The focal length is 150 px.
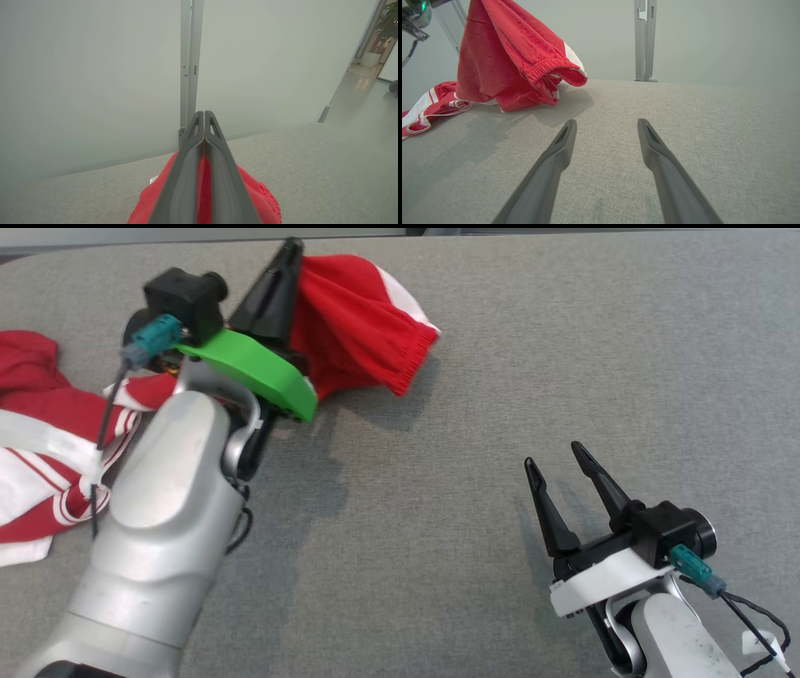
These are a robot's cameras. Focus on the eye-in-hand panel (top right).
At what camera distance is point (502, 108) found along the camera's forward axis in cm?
29.4

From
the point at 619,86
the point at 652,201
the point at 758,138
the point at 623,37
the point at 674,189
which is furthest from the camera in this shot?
the point at 623,37

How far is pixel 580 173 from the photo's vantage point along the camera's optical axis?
0.176 meters

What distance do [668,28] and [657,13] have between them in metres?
0.061

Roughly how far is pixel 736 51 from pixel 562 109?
1.867ft

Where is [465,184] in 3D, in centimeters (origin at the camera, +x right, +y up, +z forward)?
(-17.2, -9.2, 18.8)

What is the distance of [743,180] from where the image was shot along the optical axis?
146mm

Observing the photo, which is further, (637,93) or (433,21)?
(433,21)

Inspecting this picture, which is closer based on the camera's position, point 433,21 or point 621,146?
point 621,146

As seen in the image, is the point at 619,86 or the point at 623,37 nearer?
the point at 619,86

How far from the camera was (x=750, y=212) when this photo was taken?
0.124 meters

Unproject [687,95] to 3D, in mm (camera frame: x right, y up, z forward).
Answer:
(163, 30, 284)

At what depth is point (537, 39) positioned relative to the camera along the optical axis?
0.739 ft

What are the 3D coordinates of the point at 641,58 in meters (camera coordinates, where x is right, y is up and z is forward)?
(0.165, 0.214, 0.610)

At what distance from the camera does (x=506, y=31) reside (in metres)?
0.207

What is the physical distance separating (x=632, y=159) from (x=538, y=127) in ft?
0.534

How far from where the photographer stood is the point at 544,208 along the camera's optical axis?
6.1 centimetres

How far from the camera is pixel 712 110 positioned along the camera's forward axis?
236 mm

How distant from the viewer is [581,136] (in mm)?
225

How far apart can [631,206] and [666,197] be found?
94mm

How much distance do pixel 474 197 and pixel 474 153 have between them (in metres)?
0.080

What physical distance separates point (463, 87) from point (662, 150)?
0.343m

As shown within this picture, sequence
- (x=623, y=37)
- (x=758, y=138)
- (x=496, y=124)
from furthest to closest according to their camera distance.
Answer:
(x=623, y=37)
(x=496, y=124)
(x=758, y=138)
